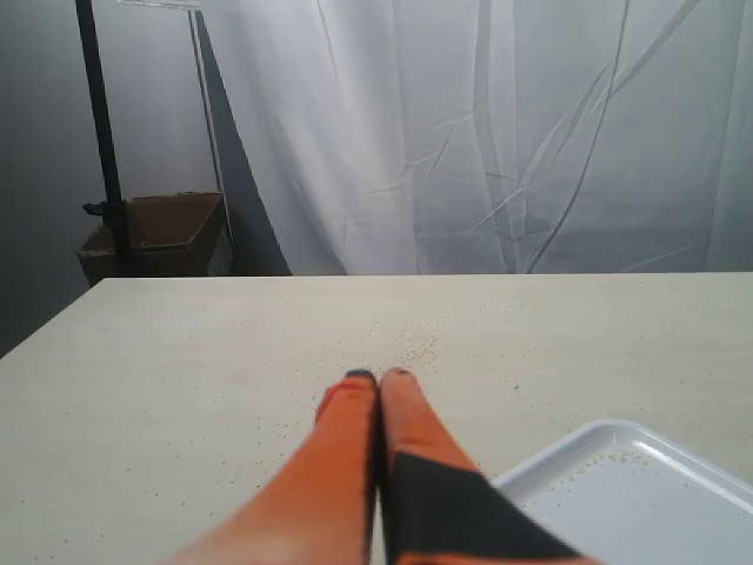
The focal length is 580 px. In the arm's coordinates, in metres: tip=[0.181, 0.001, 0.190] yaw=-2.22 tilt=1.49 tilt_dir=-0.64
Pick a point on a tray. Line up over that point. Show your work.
Tray: at (635, 489)
Going straight down, the gripper lands: below the picture
Offset right in the picture: about 0.163 m
Offset up in the picture: about 0.191 m
Picture right, in the arm's axes = (cos(yaw), sin(yaw)) = (cos(-2.22), sin(-2.22)) = (-0.605, -0.797)
Picture up, in the arm's axes = (-sin(yaw), cos(yaw)) = (0.797, -0.605)
Move = offset right * picture right + offset up * picture up = 0.163 * (-0.605, -0.797) + 0.191 * (0.797, -0.605) = (0.054, -0.245) m
New position = tip + move = (0.181, 0.001) + (0.054, -0.245) = (0.235, -0.244) m
Distance to move = sqrt(0.054^2 + (-0.245)^2) = 0.251 m
Lined up before moving (within 0.02 m)? 0.251 >= 0.02, so no
